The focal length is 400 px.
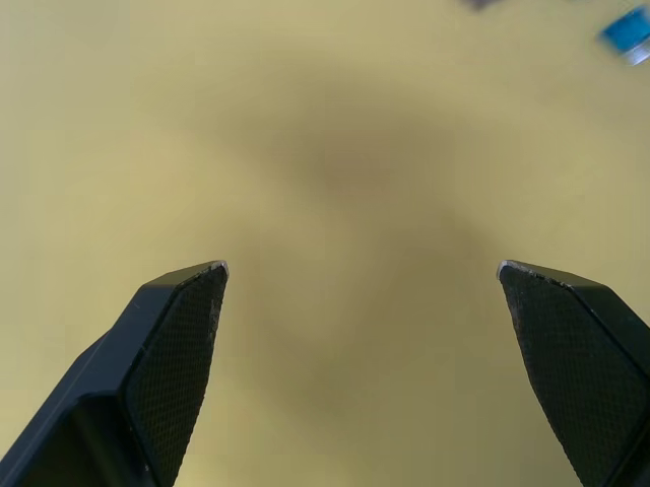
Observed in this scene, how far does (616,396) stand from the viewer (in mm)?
62

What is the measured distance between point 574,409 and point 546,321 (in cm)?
1.7

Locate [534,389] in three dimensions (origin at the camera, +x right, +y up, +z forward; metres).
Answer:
(0.046, -0.032, 0.088)

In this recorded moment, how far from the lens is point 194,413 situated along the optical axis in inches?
3.09

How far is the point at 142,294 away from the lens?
72 mm

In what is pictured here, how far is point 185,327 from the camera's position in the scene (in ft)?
0.24

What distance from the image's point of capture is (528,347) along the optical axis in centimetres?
9.0

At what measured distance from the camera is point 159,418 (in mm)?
64

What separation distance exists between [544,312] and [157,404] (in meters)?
0.07

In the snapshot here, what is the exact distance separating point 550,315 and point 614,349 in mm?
18

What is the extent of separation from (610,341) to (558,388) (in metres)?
0.02

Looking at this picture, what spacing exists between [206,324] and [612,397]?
7.5 centimetres

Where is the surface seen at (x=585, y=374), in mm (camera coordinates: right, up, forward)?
(45, -23, 69)

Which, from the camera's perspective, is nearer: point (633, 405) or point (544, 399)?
point (633, 405)

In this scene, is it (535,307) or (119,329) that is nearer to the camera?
(119,329)

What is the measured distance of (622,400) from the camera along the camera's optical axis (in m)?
0.06

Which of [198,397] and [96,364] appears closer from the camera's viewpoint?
[96,364]

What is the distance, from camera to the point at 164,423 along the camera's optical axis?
2.58 inches

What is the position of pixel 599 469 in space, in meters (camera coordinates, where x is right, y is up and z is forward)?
(0.045, -0.037, 0.066)

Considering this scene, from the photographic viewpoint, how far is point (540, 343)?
8.5 centimetres

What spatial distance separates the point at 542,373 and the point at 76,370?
0.09 m
